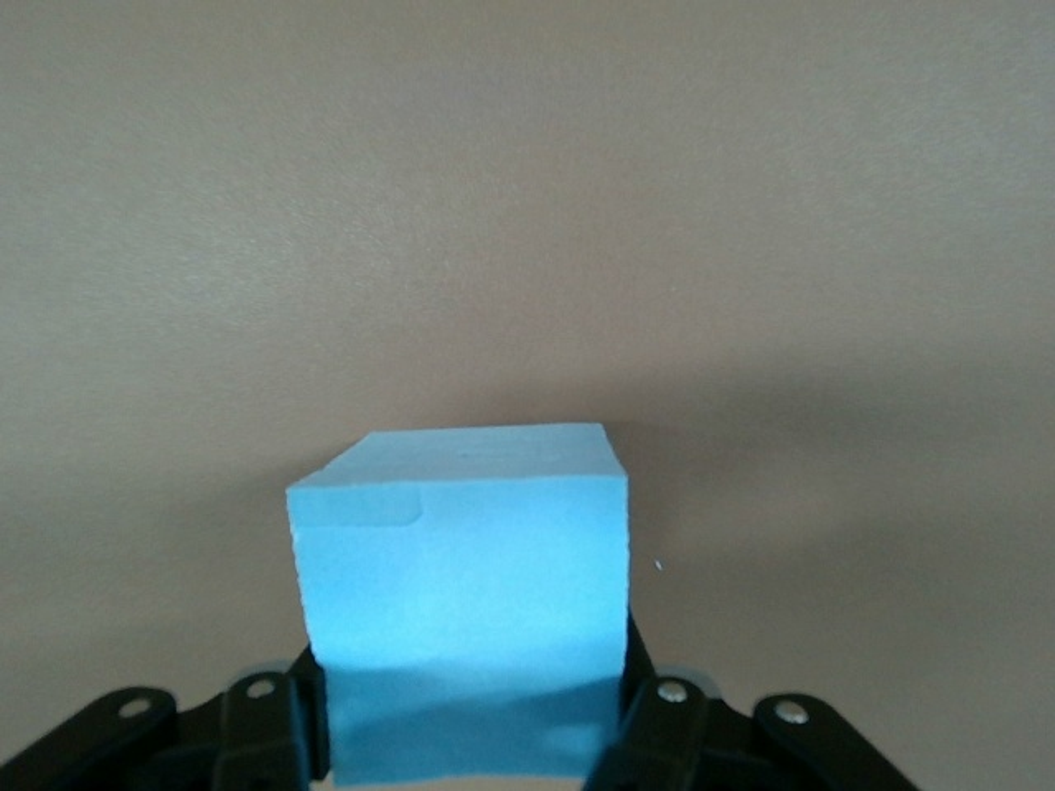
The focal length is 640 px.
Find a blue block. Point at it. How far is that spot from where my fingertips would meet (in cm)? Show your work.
Where the fingertips would meet: pixel (489, 630), depth ≈ 16.4 cm
Blue block: pixel (464, 552), depth ≈ 11.5 cm
Forward = object depth − fingertip depth = 11.5 − 16.4 = -4.9 cm
Right of the fingertips ≈ -0.1 cm
Down from the fingertips ≈ -3.2 cm
Straight-line distance = √(forward² + right² + down²) = √((-4.9)² + (-0.1)² + (-3.2)²) = 5.9 cm
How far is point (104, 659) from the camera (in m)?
0.192
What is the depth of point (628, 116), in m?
0.176
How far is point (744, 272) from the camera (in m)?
0.181
